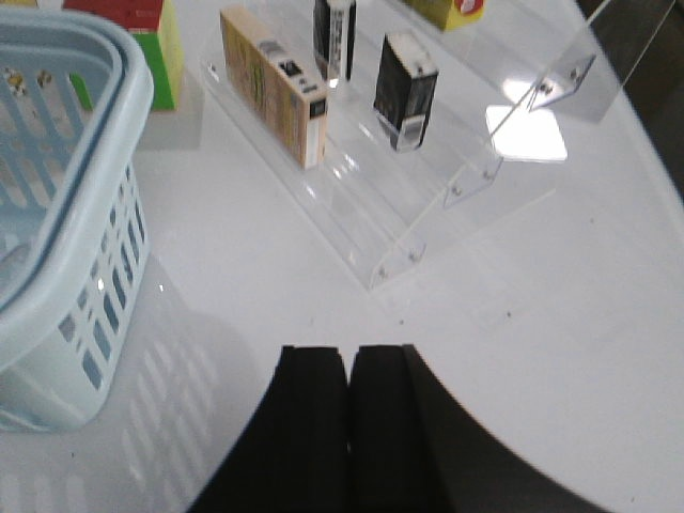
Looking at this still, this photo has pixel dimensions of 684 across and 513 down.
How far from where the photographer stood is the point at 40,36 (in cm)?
30.6

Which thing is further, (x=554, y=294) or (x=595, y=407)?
(x=554, y=294)

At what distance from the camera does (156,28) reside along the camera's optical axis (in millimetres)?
463

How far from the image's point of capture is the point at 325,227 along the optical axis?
0.464 metres

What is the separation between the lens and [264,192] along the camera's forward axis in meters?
0.481

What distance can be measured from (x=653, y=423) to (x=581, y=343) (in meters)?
0.071

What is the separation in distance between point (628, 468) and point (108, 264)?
36.8 centimetres

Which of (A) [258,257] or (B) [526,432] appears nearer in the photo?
(B) [526,432]

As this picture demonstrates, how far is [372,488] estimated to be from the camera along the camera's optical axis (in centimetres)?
7.8

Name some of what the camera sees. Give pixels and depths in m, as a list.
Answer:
- tissue [405, 104]: 0.377 m
- tan box [273, 86]: 0.465 m

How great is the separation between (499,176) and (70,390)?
16.01 inches

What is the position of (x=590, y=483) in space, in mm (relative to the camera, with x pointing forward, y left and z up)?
(356, -169, -160)

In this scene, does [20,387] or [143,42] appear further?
[143,42]

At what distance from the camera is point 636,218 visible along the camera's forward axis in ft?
1.639

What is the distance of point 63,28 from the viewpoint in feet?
0.987

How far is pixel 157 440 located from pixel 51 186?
0.203 metres

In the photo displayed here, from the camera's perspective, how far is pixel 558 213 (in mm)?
496

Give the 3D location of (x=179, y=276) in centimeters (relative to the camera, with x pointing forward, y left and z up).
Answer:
(42.2, 12.8, -2.6)
